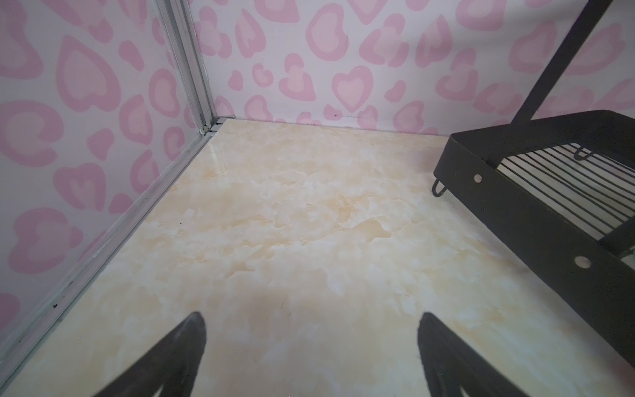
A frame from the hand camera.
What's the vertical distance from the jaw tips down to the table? 0.097m
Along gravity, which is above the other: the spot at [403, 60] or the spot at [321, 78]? the spot at [403, 60]
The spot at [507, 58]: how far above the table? 0.110m
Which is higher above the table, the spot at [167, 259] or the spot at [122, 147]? the spot at [122, 147]
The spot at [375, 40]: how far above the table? 0.124m
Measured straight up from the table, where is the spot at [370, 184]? 0.000m
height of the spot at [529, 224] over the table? 0.056m
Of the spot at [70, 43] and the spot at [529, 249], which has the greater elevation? the spot at [70, 43]
